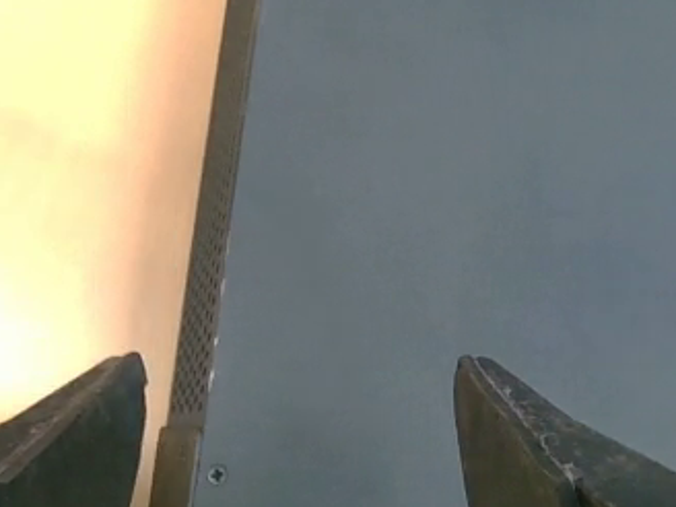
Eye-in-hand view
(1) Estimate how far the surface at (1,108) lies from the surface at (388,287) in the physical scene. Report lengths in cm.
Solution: 13.2
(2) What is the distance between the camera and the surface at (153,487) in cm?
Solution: 24.3
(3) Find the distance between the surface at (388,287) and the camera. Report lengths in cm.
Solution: 24.6
